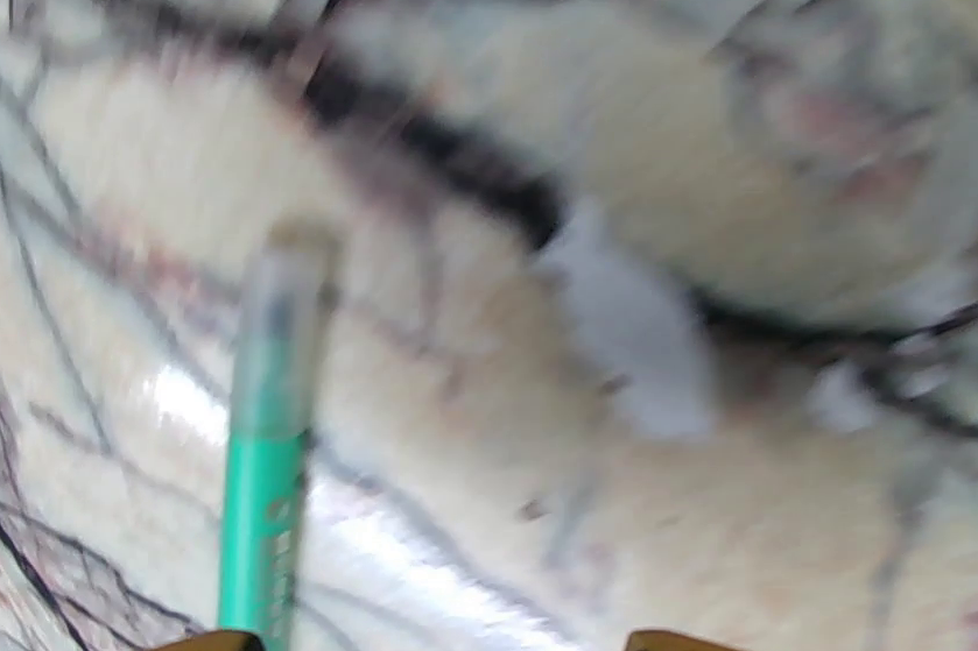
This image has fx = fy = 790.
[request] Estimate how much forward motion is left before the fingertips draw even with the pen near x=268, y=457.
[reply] approx. 5.0 cm
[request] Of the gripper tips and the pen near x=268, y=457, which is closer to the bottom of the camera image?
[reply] the gripper tips
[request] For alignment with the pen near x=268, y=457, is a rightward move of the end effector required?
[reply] no
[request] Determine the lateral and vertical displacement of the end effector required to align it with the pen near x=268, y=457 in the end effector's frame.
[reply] 3.7 cm to the left, 2.2 cm down
